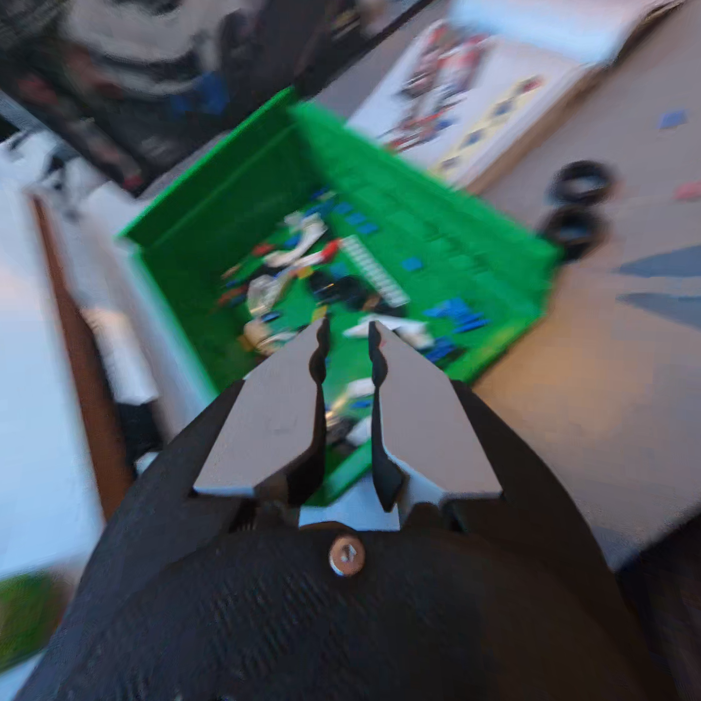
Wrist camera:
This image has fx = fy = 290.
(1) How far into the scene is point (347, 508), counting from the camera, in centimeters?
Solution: 24.3 centimeters
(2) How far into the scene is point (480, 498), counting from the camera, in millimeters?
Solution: 62 millimeters
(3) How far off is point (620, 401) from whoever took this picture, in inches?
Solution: 8.5 inches
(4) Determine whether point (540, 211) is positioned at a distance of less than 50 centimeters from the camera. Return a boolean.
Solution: true
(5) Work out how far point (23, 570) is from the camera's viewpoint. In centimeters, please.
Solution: 22.0 centimeters
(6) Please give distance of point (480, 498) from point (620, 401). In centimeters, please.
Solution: 22.9 centimeters
